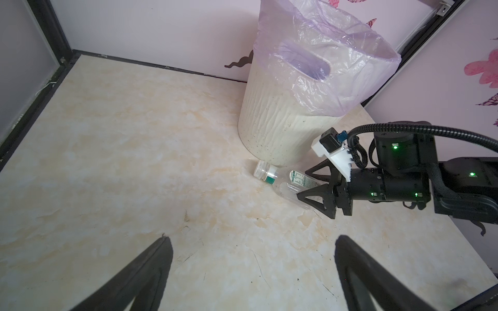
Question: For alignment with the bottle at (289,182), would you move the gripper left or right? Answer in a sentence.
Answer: The lateral correction needed for the bottle at (289,182) is to the right.

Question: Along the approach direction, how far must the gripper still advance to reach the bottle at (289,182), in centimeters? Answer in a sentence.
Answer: The approach-axis offset between the TCP and the bottle at (289,182) is 26.2 cm.

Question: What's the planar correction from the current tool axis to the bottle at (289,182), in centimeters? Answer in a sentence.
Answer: Aligning the claw with the bottle at (289,182) in the gripper's frame takes 9.1 cm to the right and 15.6 cm down.

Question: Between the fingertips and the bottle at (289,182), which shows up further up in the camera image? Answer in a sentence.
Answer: The bottle at (289,182) is further up in the camera image.

